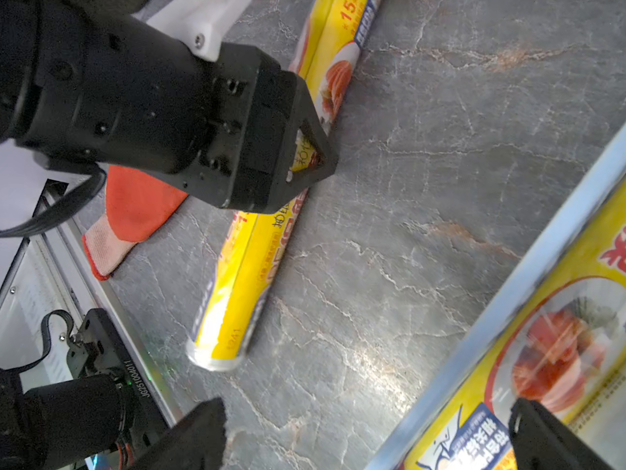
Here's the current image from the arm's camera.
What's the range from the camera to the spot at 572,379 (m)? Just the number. 0.11
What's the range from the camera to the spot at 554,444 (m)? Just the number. 0.07
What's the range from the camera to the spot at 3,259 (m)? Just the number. 0.52
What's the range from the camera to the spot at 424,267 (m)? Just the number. 0.18
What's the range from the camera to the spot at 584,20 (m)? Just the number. 0.15
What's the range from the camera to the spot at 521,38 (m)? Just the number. 0.17
